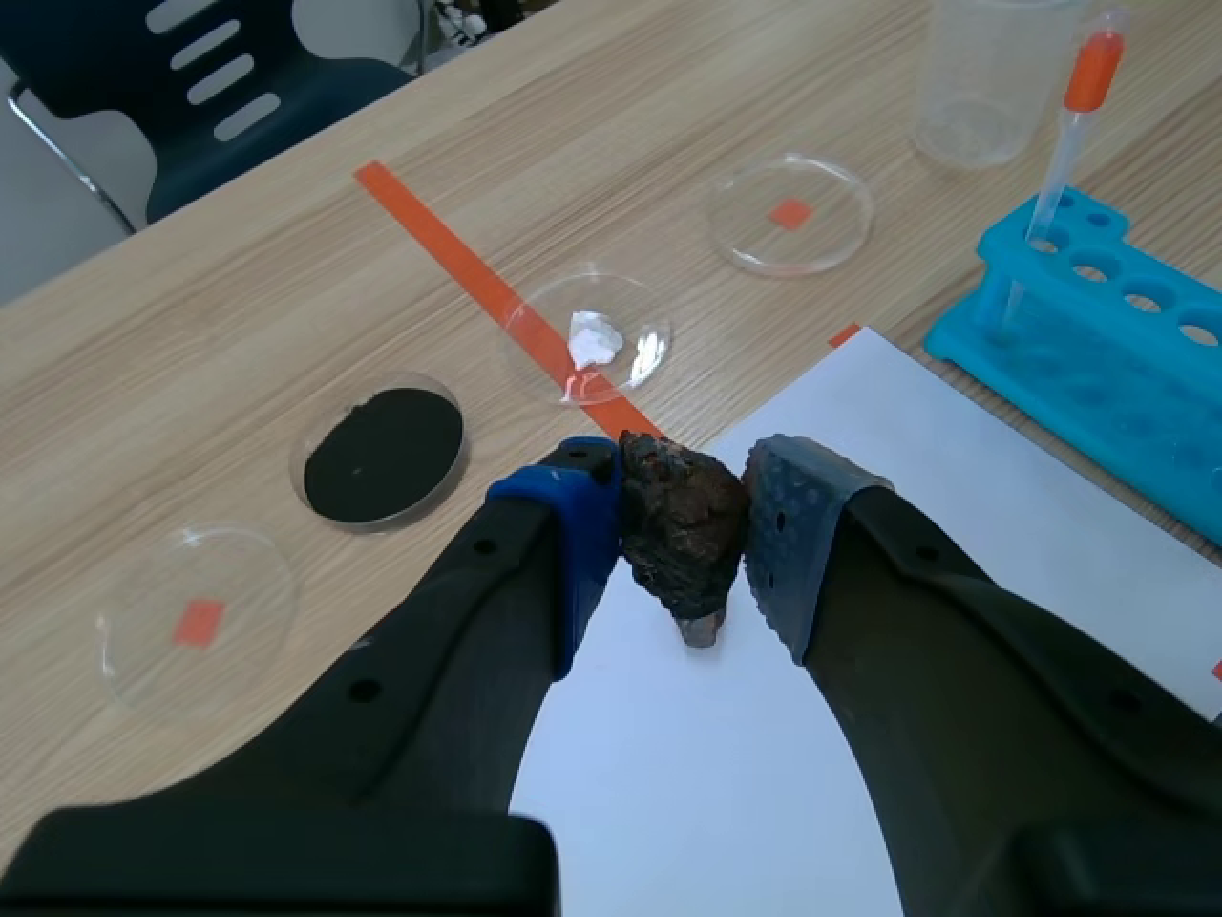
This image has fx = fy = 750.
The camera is 29.8cm above the table.
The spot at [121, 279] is 0.0cm above the table.
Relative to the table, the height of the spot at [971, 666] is 20.9cm.
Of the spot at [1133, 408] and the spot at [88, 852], the spot at [1133, 408] is lower.
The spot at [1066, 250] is 7.3cm above the table.
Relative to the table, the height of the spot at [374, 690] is 22.3cm.
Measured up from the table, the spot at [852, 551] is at 19.6cm.
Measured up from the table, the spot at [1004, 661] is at 21.5cm.
